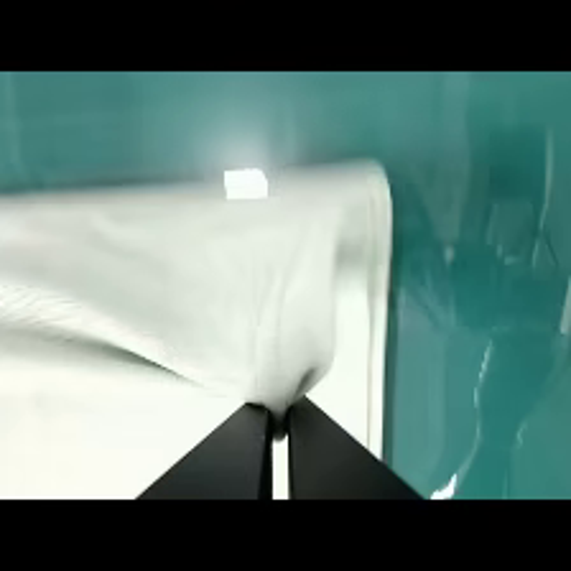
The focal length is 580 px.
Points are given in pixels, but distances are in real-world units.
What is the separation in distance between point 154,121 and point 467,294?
163mm

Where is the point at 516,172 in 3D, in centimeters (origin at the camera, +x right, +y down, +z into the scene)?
(10.8, -5.9, 23.7)

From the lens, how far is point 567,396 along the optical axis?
25.5 cm

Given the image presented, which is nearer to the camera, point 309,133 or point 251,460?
point 251,460

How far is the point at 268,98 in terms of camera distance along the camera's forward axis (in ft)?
0.844

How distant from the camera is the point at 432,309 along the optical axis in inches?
10.34

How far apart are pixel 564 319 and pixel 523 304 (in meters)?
0.017

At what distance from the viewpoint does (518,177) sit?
0.778 feet

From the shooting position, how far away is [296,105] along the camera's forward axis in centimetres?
25.5

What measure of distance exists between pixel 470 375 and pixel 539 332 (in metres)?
0.034

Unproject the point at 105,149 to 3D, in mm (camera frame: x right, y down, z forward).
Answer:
(-68, -81, 281)

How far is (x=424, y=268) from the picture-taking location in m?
0.258

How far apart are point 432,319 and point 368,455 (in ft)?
0.519

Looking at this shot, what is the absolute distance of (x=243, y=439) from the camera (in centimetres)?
12.9

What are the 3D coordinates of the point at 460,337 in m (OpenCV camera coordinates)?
(0.095, 0.009, 0.262)

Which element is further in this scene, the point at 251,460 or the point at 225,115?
the point at 225,115

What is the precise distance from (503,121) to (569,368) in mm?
108

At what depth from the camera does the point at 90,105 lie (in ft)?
0.916

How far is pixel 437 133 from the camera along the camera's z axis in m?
0.242

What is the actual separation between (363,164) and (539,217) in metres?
0.075
